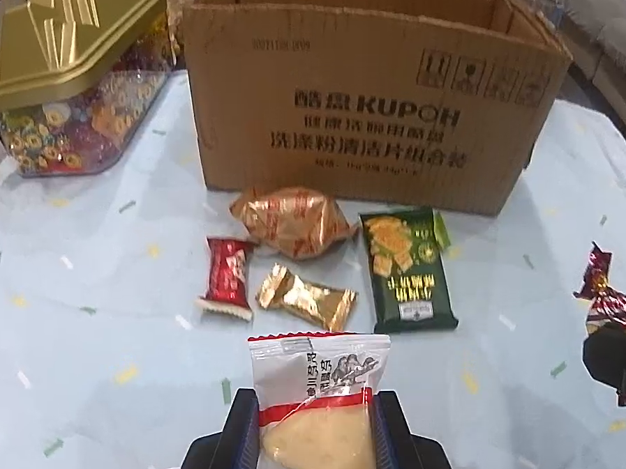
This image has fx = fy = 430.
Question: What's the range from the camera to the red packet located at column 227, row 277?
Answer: 25.9 cm

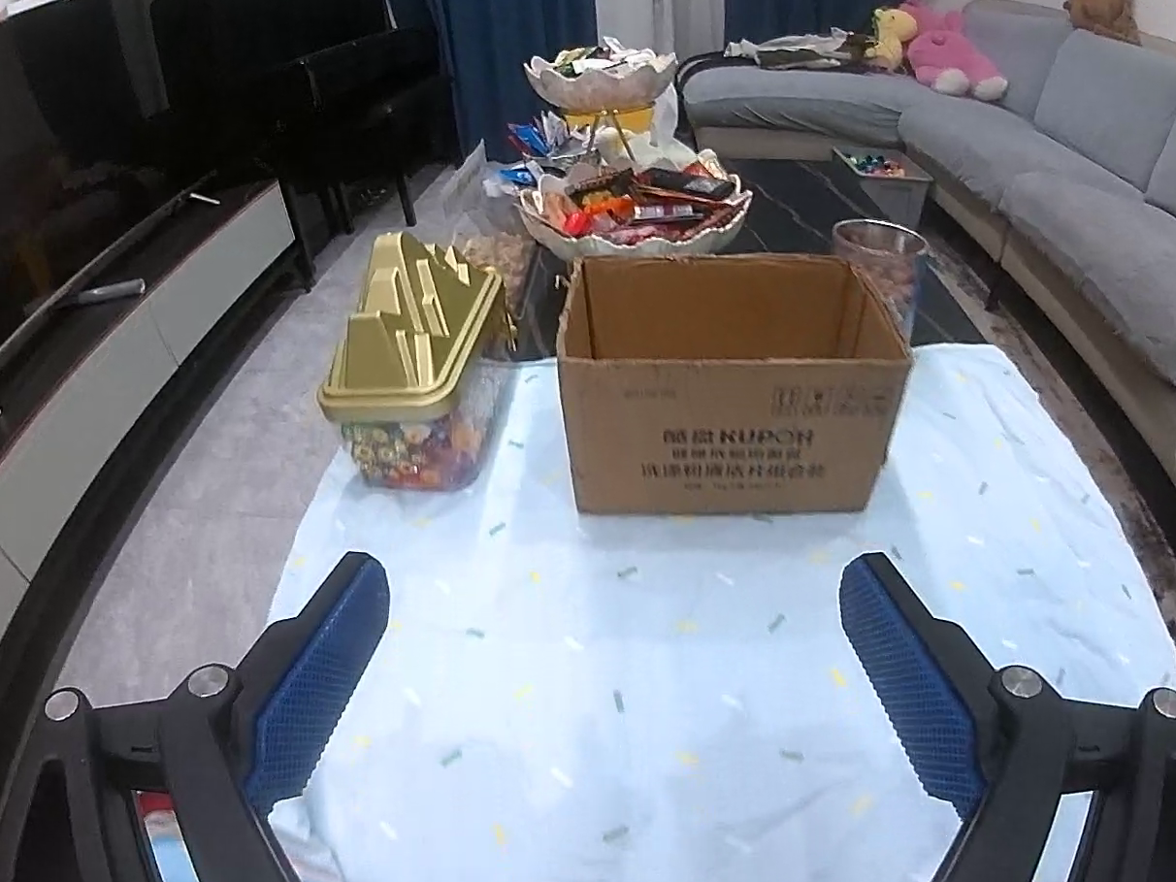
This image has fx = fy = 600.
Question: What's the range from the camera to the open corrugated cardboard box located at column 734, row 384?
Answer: 37.1 cm

